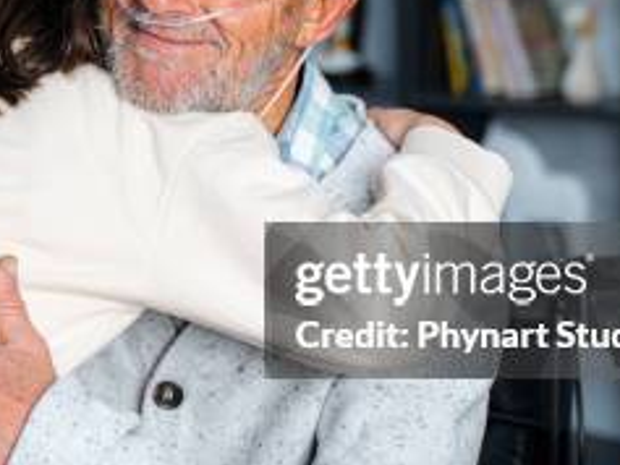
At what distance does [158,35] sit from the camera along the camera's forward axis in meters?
1.37

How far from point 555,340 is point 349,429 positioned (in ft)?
1.50

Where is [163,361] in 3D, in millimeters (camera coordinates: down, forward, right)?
(109, 1438, -123)

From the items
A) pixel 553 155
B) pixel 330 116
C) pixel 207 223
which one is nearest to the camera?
pixel 207 223

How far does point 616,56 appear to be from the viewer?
413 cm

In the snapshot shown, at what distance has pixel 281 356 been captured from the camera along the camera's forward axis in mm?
1387

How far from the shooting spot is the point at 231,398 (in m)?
1.41

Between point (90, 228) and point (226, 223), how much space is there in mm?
106

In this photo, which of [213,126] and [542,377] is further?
[542,377]

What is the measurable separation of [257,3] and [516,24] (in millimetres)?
2654

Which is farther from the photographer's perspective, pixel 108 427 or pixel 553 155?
pixel 553 155

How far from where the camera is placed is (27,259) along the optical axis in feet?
4.31

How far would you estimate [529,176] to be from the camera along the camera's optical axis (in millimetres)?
4154

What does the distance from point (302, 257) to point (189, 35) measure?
0.21 m

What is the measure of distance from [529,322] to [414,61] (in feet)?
8.01

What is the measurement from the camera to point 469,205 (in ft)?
4.60

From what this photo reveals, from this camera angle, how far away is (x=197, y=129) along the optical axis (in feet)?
4.34

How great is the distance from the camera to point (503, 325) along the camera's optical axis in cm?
167

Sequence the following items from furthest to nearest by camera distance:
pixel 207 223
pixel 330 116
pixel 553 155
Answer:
pixel 553 155 > pixel 330 116 > pixel 207 223

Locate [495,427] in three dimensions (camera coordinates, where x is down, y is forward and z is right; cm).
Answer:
(20, 184, 19)

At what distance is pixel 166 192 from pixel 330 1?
29cm

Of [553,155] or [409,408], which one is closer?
[409,408]

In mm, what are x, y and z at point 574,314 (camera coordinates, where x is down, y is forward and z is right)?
(81, 1744, 262)
